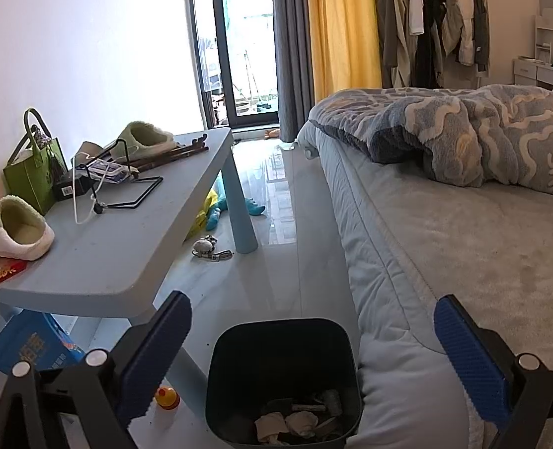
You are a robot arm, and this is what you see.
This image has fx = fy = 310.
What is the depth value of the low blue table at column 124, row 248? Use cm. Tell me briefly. 43.0 cm or so.
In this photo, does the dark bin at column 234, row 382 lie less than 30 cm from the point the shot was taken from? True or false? False
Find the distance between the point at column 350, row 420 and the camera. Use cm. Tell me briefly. Around 52.5 cm.
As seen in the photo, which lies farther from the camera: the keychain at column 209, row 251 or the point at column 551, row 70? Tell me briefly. Looks like the point at column 551, row 70.
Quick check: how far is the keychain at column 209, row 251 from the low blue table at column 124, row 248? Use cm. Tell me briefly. Somewhere around 72.5 cm.
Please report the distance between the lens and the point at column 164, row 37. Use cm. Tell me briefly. About 155.0 cm from the camera.
